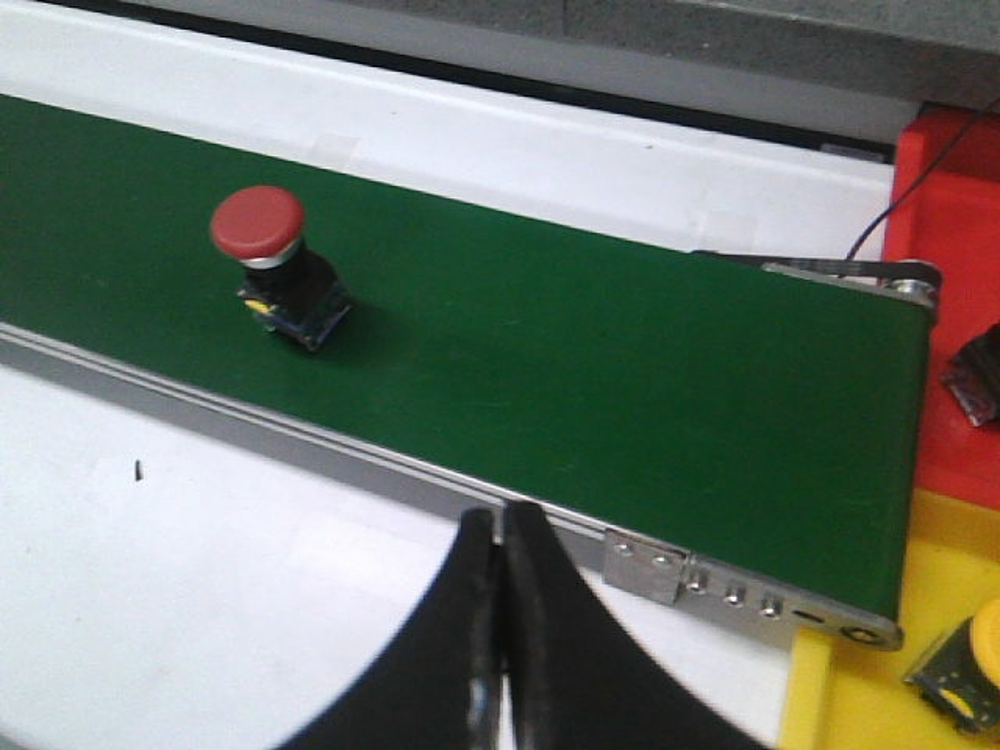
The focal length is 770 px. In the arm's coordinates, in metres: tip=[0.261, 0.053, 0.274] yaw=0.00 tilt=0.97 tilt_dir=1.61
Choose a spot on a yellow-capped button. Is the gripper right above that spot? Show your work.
Yellow-capped button: at (967, 664)
Where the gripper would land: below the image
Error right in the image ~ 0.158 m
Error up in the image ~ 0.032 m
Image right, in the arm's axes = (cos(yaw), sin(yaw)) = (cos(0.00), sin(0.00)) = (1.000, 0.000)
Image up, in the arm's axes = (-sin(yaw), cos(yaw)) = (0.000, 1.000)
Move = error right * image right + error up * image up = 0.158 * (1.000, 0.000) + 0.032 * (0.000, 1.000) = (0.158, 0.032) m
New position = tip + move = (0.261, 0.053) + (0.158, 0.032) = (0.419, 0.085) m
Length of the move = sqrt(0.158**2 + 0.032**2) = 0.161 m
Lined up (within 0.02 m)? 0.161 >= 0.02, so no
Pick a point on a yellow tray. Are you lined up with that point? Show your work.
Yellow tray: at (874, 688)
Where the gripper would land: below the image
Error right in the image ~ 0.138 m
Error up in the image ~ 0.034 m
Image right, in the arm's axes = (cos(yaw), sin(yaw)) = (cos(0.00), sin(0.00)) = (1.000, 0.000)
Image up, in the arm's axes = (-sin(yaw), cos(yaw)) = (0.000, 1.000)
Move = error right * image right + error up * image up = 0.138 * (1.000, 0.000) + 0.034 * (0.000, 1.000) = (0.138, 0.034) m
New position = tip + move = (0.261, 0.053) + (0.138, 0.034) = (0.399, 0.087) m
Length of the move = sqrt(0.138**2 + 0.034**2) = 0.142 m
Lined up (within 0.02 m)? 0.142 >= 0.02, so no
